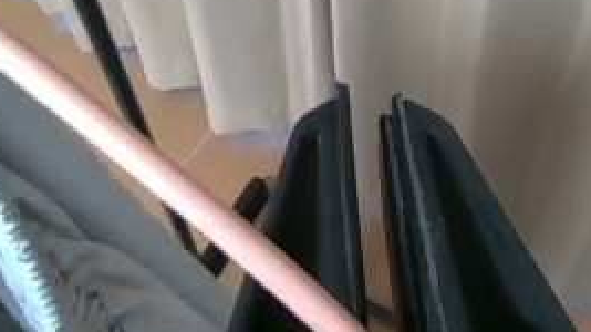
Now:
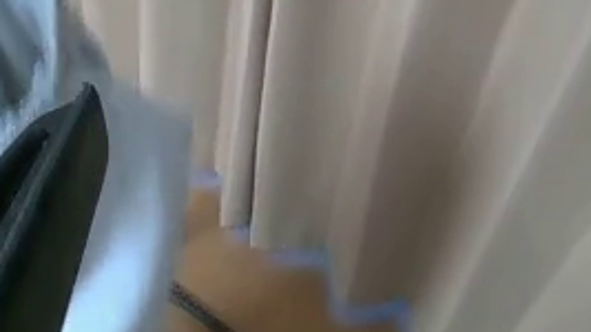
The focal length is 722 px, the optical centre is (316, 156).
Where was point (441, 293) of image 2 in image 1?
[562, 225]
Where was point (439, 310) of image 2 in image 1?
[562, 242]
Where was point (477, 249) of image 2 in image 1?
out of view
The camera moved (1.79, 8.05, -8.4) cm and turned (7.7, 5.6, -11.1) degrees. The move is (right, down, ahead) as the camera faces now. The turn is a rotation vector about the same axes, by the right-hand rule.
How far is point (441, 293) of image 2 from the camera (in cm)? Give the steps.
Same point in image 1: (562, 225)
Lens distortion: small
Without the rotation = (562, 225) rotated by (-7.7, -5.6, 11.1) degrees = (464, 361)
Disparity in y = 361 - 293 = 68 px
Pixels from centre = 361 - 156 = 205 px
Depth = (focal length * move down - pixels from centre * move ahead) / disparity = (722 * 8.05 - 205 * (-8.4)) / 68 = (5812.1 - (-1722)) / 68 = 7534.1 / 68 = 110.8 cm
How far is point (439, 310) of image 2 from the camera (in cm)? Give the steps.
Same point in image 1: (562, 242)
Lens distortion: small
Without the rotation = (562, 242) rotated by (-7.7, -5.6, 11.1) degrees = (461, 378)
Disparity in y = 378 - 310 = 68 px
Pixels from centre = 378 - 156 = 222 px
Depth = (focal length * move down - pixels from centre * move ahead) / disparity = (722 * 8.05 - 222 * (-8.4)) / 68 = (5812.1 - (-1864.8)) / 68 = 7676.9 / 68 = 112.9 cm
